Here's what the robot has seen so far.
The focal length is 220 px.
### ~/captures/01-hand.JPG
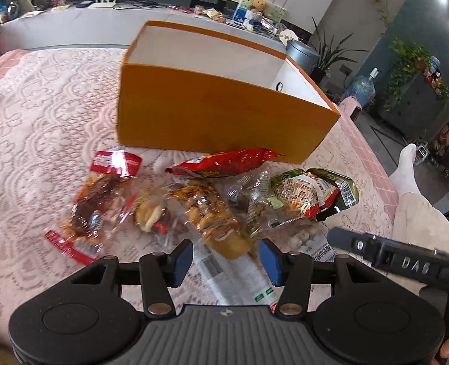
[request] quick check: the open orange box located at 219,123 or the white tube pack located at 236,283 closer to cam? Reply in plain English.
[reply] I'd say the white tube pack.
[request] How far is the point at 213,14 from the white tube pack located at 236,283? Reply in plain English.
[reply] Somewhere around 178.8 centimeters.
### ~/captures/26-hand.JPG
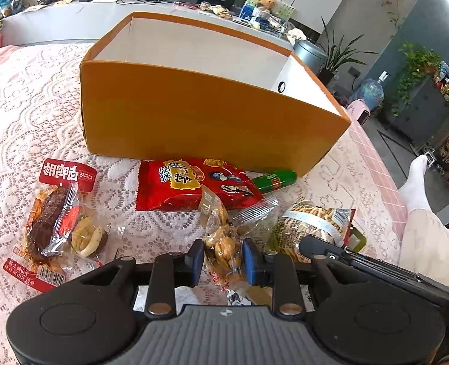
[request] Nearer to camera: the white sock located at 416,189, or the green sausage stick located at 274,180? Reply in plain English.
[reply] The green sausage stick, I think.
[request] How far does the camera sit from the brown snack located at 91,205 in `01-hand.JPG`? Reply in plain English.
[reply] 19.0 centimeters, roughly.
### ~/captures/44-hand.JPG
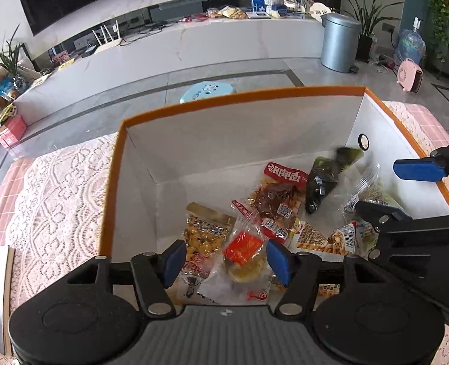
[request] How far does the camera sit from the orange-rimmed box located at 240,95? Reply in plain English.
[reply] Its depth is about 21.4 centimeters.
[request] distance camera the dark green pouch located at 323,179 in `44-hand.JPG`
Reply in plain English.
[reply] About 23.7 centimeters from the camera.
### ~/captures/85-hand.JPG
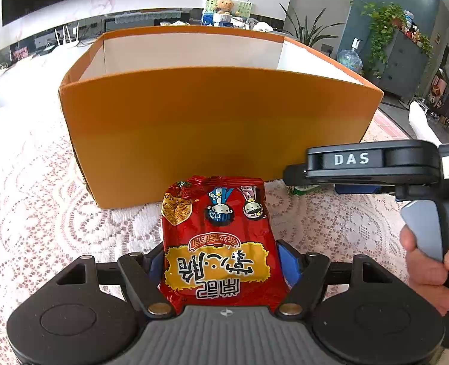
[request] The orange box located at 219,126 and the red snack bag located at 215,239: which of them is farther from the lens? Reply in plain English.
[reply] That would be the orange box.
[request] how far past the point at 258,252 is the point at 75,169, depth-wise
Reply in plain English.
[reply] The gap is 7.5 centimeters.
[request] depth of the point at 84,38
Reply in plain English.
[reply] Close to 112.9 centimeters.
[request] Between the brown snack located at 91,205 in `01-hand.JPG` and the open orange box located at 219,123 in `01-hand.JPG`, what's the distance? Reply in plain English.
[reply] roughly 17.3 centimeters
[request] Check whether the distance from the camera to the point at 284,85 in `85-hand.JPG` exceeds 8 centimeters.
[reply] yes
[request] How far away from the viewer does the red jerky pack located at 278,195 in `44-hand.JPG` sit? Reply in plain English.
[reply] Roughly 23.0 centimeters from the viewpoint.
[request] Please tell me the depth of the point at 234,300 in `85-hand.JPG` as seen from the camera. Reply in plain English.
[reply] It's roughly 10.9 centimeters from the lens.
